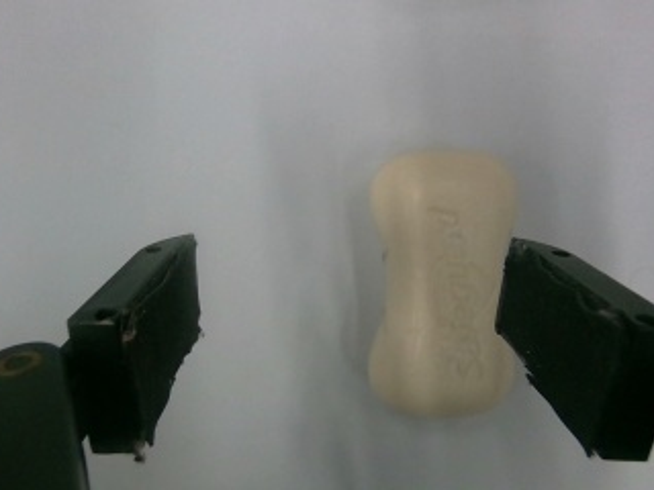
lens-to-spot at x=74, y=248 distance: 6.6 inches
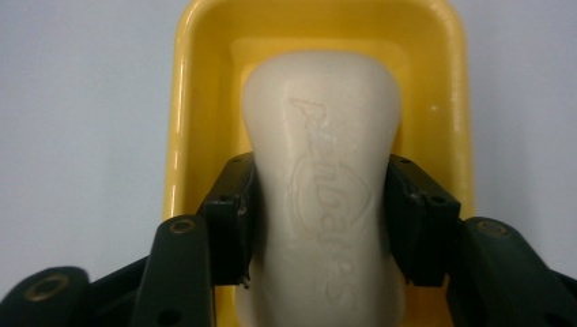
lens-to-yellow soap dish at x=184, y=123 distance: 3.7 inches
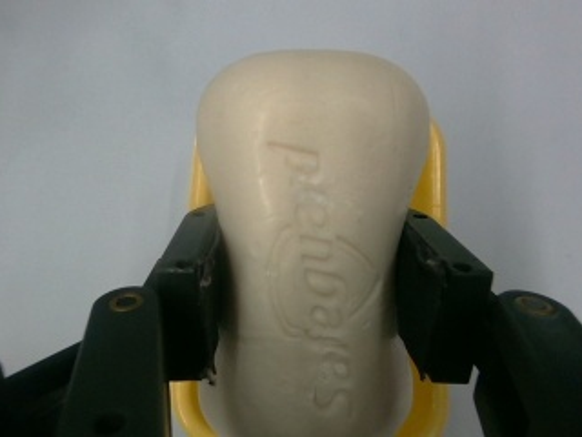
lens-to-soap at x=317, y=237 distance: 2.7 inches
